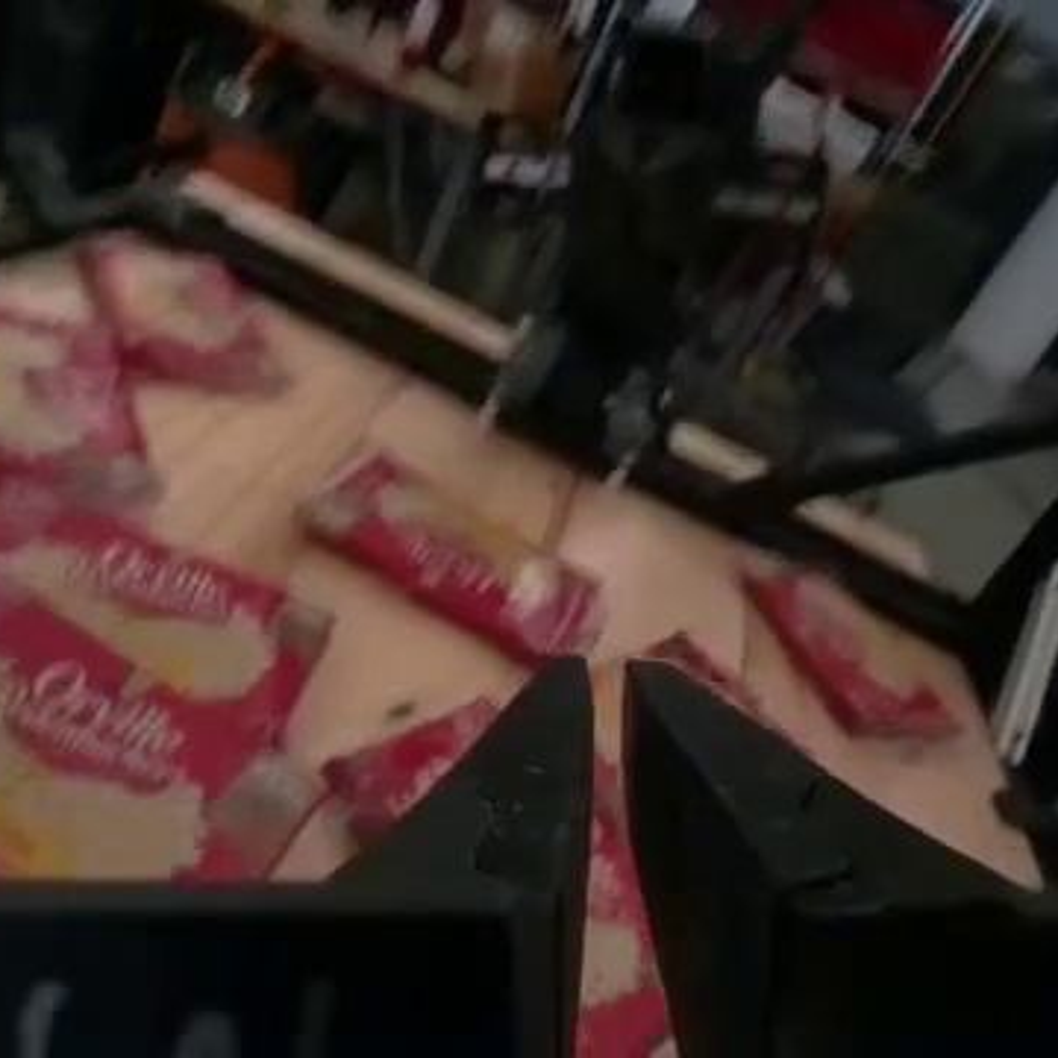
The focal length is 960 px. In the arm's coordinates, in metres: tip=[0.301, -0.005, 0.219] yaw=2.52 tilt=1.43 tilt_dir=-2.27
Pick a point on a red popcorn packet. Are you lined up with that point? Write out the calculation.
Red popcorn packet: at (459, 562)
Going straight down, the gripper lands: below the image
Offset right in the image ~ 0.043 m
Offset up in the image ~ 0.374 m
Image right, in the arm's axes = (cos(yaw), sin(yaw)) = (cos(2.52), sin(2.52)) = (-0.813, 0.582)
Image up, in the arm's axes = (-sin(yaw), cos(yaw)) = (-0.582, -0.813)
Move = offset right * image right + offset up * image up = 0.043 * (-0.813, 0.582) + 0.374 * (-0.582, -0.813) = (-0.253, -0.279) m
Goal = tip + move = (0.301, -0.005) + (-0.253, -0.279) = (0.048, -0.284) m
Length of the move = sqrt((-0.253)**2 + (-0.279)**2) = 0.377 m
Lined up (within 0.02 m)? 0.377 >= 0.02, so no
